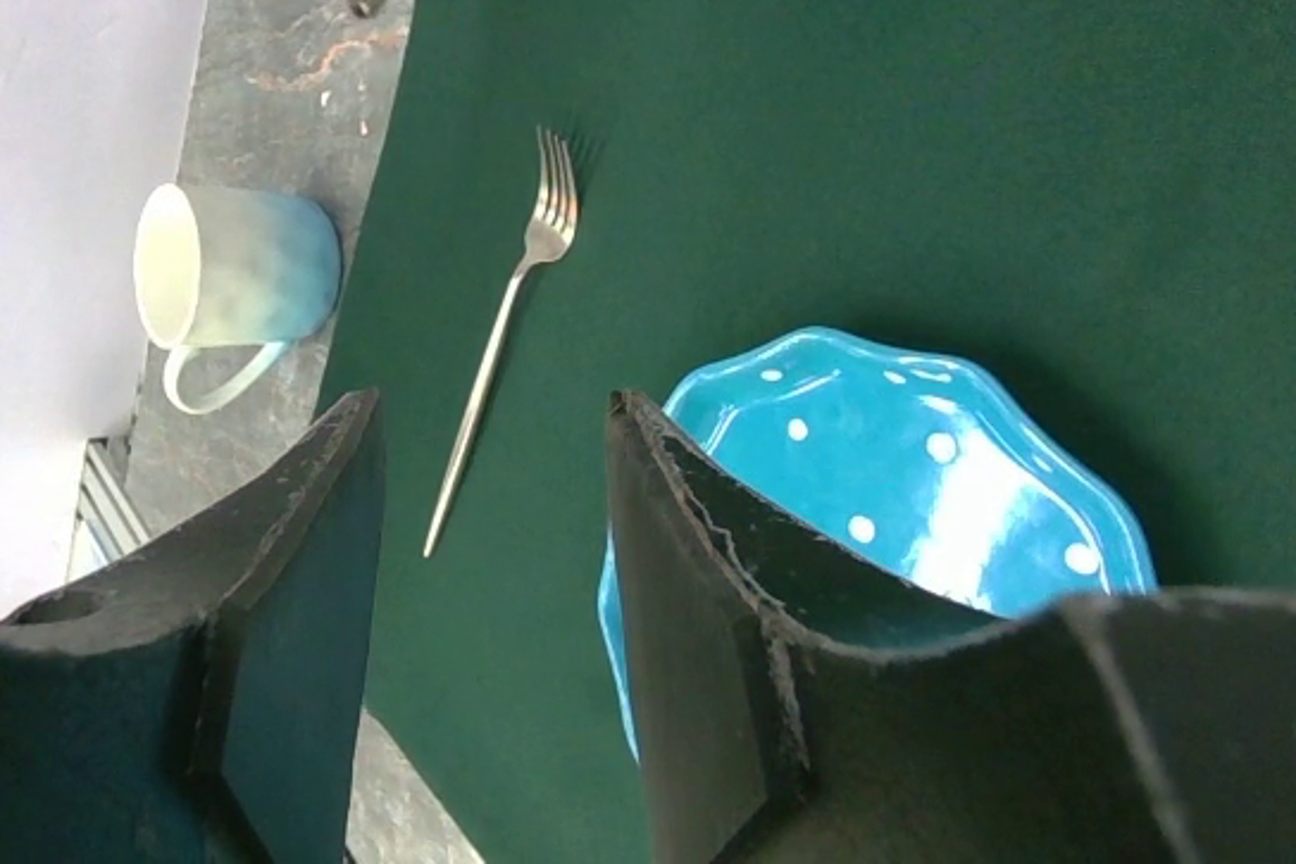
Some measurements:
What's the grasp width for the mug?
(A) 6.4 centimetres
(B) 11.0 centimetres
Answer:
(B)
Of the fork and the mug, which has the smaller depth?
(A) the mug
(B) the fork
Answer:
(B)
